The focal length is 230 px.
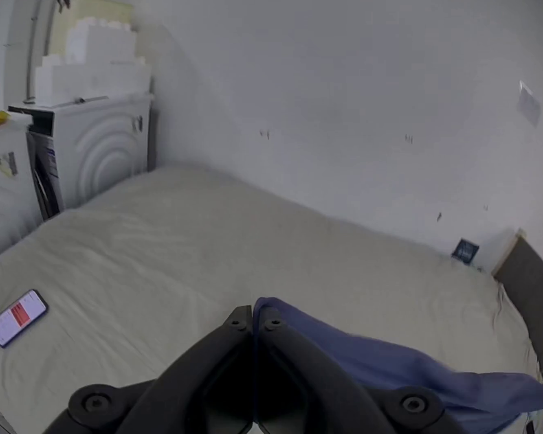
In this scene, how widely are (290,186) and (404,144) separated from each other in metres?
0.584

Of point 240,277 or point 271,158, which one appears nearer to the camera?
point 240,277

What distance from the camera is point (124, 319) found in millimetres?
393

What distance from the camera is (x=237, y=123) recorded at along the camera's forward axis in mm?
1048

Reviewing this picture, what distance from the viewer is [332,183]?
1.074 m

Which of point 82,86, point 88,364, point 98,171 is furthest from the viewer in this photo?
point 98,171

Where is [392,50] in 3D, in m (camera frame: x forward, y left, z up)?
(0.732, -0.531, 0.700)

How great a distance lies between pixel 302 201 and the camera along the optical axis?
115.0 centimetres

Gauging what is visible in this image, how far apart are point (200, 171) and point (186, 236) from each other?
54.0 centimetres

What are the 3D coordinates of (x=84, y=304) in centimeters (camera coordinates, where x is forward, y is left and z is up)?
(37.6, 41.0, -20.1)

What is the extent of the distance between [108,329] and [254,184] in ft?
3.081

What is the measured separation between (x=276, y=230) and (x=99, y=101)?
2.830 feet

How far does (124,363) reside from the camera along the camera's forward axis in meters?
0.320

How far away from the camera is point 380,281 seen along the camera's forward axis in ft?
2.412

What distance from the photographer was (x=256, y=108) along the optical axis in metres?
0.995

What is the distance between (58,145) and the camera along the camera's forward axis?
532mm

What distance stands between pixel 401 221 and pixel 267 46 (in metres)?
1.060

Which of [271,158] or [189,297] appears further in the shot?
[271,158]

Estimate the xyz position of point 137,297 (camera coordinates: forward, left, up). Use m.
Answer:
(0.450, 0.302, -0.189)

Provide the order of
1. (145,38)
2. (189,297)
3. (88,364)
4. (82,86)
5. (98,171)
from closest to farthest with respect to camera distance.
(88,364) < (189,297) < (82,86) < (98,171) < (145,38)

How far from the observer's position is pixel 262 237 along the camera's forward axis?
2.582 ft

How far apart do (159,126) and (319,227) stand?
102.2cm

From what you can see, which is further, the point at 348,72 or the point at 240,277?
the point at 348,72
